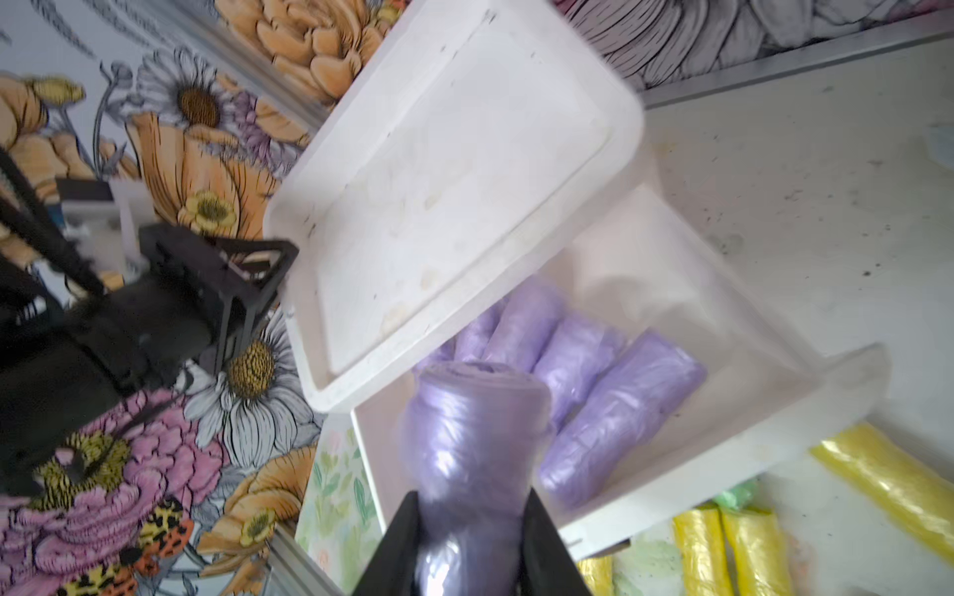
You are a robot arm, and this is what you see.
- If you cut the photo in half but wanted to keep the purple roll at pixel (654, 375), which half would you keep, right or left?
- right
- Say the yellow roll at pixel (697, 526) is blown rightward. Does it drift toward the middle or the edge of the image?
- the edge
- If this photo were printed and then turned round through a half circle, which side would the yellow roll at pixel (697, 526) be on, right or left?
- left
